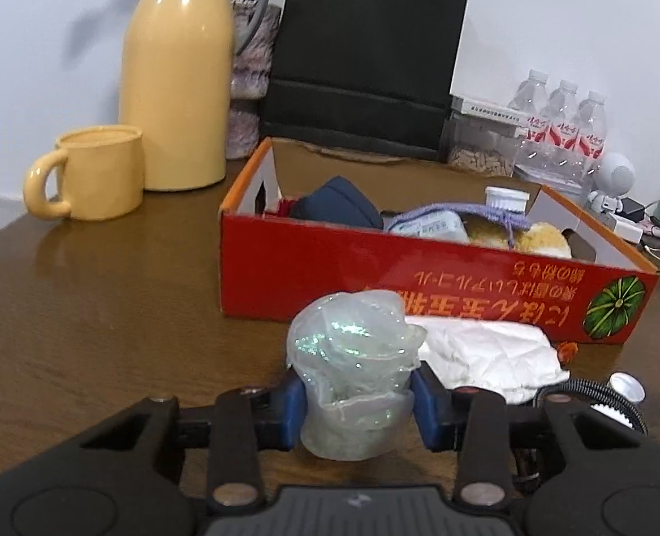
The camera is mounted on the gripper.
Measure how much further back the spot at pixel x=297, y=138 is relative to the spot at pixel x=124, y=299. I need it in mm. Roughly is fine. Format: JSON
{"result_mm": 317}
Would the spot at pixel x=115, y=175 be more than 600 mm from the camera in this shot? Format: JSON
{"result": false}
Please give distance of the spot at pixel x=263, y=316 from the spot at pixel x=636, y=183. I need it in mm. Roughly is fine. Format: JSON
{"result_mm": 801}
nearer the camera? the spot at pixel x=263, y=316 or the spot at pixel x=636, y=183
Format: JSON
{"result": "spot at pixel x=263, y=316"}
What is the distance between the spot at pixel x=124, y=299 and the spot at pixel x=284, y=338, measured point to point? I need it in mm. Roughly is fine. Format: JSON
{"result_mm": 117}
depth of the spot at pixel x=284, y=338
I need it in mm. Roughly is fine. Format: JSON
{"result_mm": 255}
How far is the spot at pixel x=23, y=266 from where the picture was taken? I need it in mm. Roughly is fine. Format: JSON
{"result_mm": 281}
